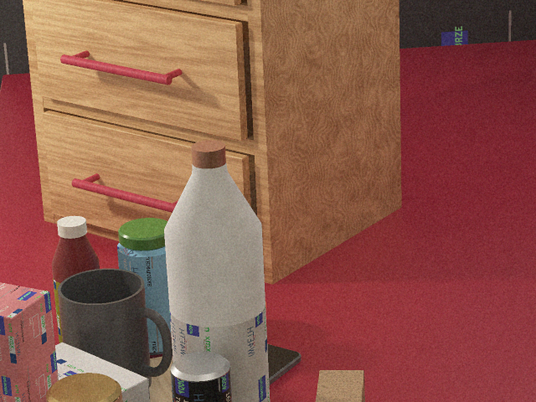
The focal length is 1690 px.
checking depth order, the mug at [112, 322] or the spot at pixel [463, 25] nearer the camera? The mug at [112, 322]
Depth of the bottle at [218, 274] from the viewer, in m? 1.49 meters
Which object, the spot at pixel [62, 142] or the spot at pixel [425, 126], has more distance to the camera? The spot at pixel [425, 126]
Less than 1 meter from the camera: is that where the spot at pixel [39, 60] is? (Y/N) N
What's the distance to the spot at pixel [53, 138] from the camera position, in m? 2.08 meters
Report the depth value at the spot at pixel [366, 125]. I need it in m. 2.05 meters
